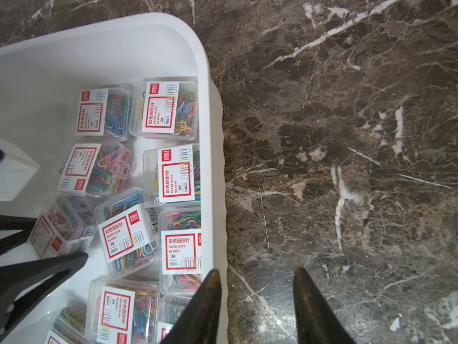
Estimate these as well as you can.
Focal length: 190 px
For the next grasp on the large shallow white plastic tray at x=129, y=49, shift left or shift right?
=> Left.
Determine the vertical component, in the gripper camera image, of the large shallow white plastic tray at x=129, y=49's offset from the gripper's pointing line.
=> 10.1 cm up.
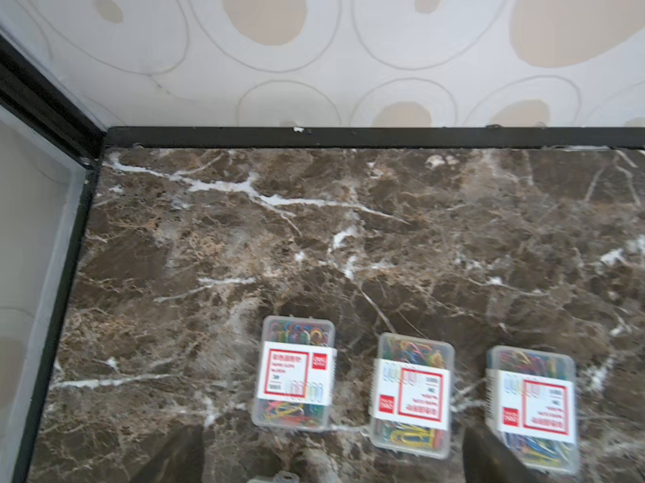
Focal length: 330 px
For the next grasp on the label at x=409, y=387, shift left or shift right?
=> Right.
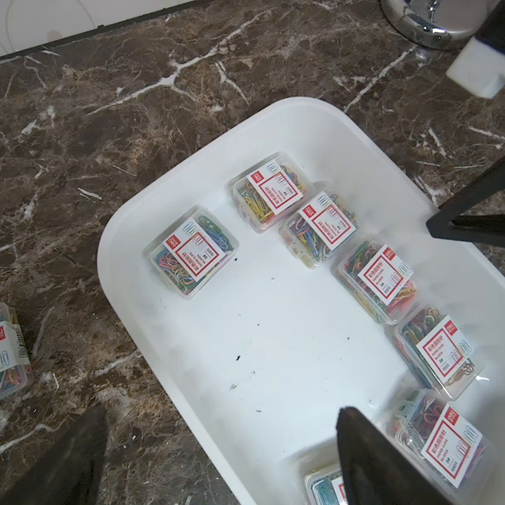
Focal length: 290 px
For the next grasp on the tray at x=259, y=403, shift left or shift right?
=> Right.
